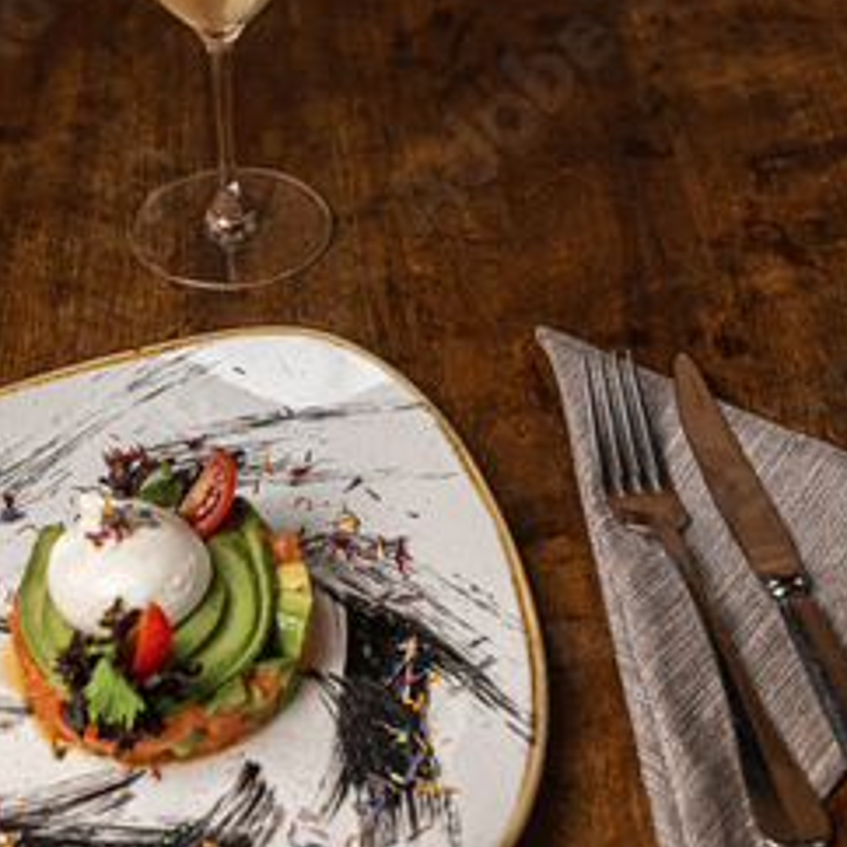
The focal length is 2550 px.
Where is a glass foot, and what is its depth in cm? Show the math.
Position in the image: (239, 253)
Opposite edges: (131, 239), (330, 225)
Apparent span = √((330 - 131)² + (239 - 225)²) = 199 px
Real span ≈ 7.4 cm
Depth = focal length × real span / apparent span = 2550 × 7.4 / 199 = 94.8 cm
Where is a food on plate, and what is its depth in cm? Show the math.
Position in the image: (162, 614)
Opposite edges: (82, 747), (232, 460)
Apparent span = √((232 - 82)² + (747 - 460)²) = 324 px
Real span ≈ 9.3 cm
Depth = focal length × real span / apparent span = 2550 × 9.3 / 324 = 73.2 cm
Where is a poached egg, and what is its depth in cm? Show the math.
Position in the image: (127, 561)
Opposite edges: (47, 572), (208, 558)
Apparent span = √((208 - 47)² + (572 - 558)²) = 162 px
Real span ≈ 4.7 cm
Depth = focal length × real span / apparent span = 2550 × 4.7 / 162 = 74.0 cm
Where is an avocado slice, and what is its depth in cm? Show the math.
Position in the image: (232, 624)
Opposite edges: (201, 698), (243, 544)
Apparent span = √((243 - 201)² + (698 - 544)²) = 160 px
Real span ≈ 4.6 cm
Depth = focal length × real span / apparent span = 2550 × 4.6 / 160 = 73.3 cm
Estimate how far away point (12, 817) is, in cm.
72.4
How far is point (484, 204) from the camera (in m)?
0.971
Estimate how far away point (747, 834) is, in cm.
72.8
